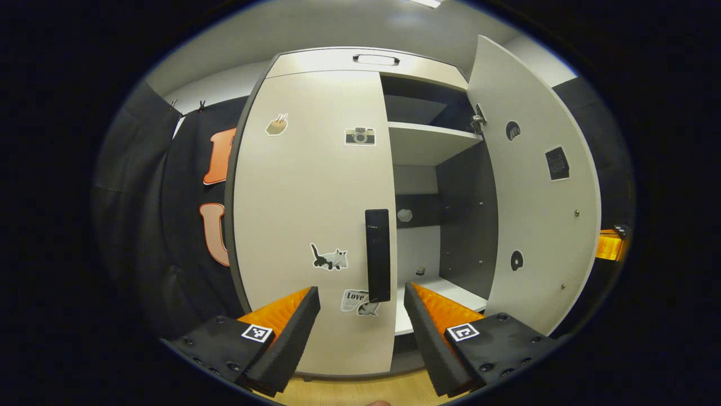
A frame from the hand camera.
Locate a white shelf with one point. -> column 431, row 140
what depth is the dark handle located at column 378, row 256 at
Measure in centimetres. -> 21.9
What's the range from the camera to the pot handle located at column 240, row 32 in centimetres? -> No pot handle in this image
